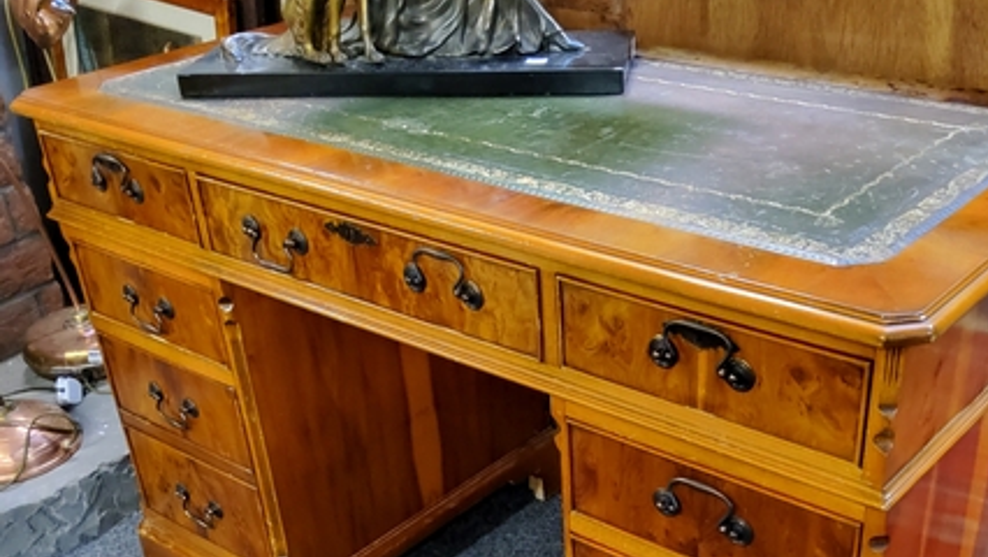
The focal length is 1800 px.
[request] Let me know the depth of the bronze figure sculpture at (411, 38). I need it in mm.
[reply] 2340 mm.
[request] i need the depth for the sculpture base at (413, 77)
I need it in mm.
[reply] 2294 mm.
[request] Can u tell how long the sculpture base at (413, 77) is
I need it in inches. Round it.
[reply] 23 in.
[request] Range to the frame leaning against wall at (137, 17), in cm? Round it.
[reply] 330 cm.
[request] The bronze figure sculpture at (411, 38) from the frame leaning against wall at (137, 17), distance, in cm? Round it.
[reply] 116 cm.
